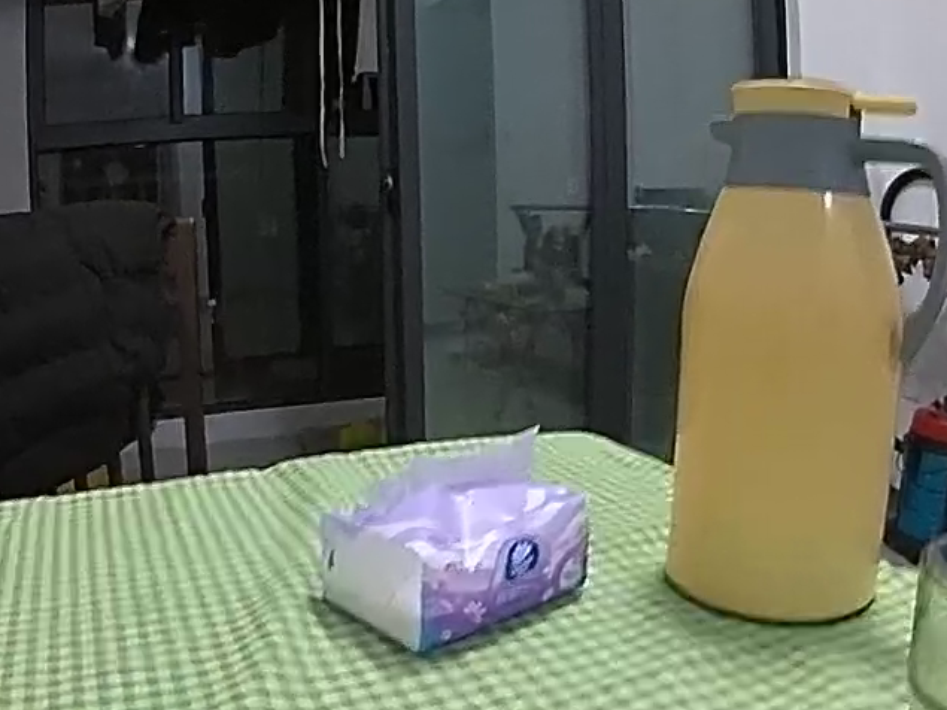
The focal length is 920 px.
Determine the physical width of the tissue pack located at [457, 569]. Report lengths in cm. about 10.4 cm
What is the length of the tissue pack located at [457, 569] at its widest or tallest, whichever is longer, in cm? about 16.0 cm
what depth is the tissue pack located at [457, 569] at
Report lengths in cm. about 46.5 cm
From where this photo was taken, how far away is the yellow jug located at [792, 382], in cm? about 45.8 cm
